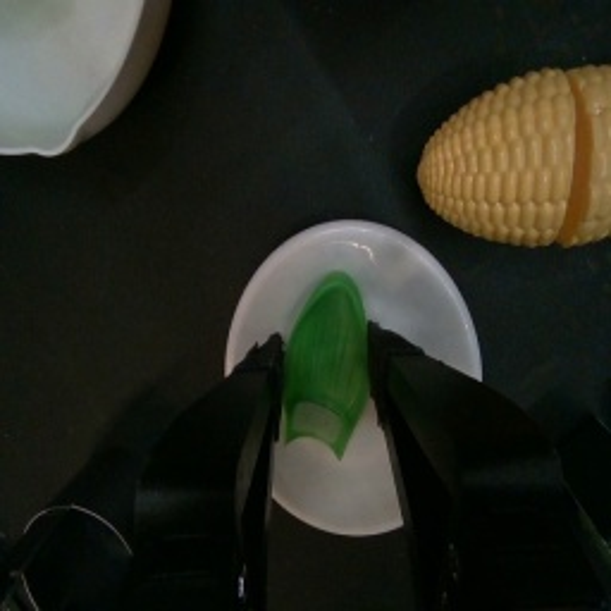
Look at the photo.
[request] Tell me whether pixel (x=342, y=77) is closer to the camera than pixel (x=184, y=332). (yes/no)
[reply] Yes.
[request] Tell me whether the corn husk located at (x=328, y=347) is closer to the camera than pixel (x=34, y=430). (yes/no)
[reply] Yes.
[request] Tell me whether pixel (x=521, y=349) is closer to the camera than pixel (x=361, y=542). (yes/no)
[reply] Yes.
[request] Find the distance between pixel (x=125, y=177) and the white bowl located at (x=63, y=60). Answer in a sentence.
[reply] My estimate is 1.6 in.
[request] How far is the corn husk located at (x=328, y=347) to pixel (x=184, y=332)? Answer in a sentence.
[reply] My estimate is 2.7 in.
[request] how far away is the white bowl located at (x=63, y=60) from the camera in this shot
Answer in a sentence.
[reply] The depth is 5.9 in.
